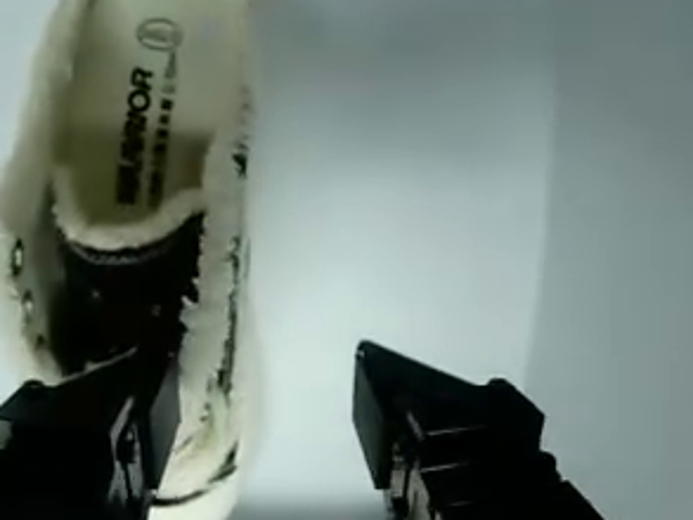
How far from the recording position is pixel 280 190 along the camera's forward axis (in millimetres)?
204

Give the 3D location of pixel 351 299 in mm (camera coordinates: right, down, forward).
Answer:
(2, 17, 221)

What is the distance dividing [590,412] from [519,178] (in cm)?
10.8

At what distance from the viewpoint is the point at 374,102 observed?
20.1 cm

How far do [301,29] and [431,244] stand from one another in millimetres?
108

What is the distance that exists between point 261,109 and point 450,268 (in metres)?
0.108

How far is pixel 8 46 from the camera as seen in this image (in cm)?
16.8

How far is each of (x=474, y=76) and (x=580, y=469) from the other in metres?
0.174

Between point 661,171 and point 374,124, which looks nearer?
point 661,171

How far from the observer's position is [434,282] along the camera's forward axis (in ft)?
0.738

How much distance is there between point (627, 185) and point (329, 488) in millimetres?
200

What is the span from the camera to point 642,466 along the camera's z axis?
0.462 ft

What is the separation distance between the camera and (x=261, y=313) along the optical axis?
0.216 meters

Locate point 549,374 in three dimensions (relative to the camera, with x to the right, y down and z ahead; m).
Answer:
(0.096, 0.056, 0.218)

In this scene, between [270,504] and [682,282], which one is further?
[270,504]

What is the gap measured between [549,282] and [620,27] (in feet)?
0.390

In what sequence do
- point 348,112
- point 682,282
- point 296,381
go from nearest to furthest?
point 682,282 → point 348,112 → point 296,381

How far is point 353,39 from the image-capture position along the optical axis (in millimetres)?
193

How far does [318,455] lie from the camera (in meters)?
0.240

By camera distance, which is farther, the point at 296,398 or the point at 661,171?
the point at 296,398

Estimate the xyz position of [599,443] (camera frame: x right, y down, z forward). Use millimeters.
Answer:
(100, 74, 169)

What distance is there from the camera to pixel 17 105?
0.176 m

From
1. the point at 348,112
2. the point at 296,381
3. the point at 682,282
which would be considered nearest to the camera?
the point at 682,282
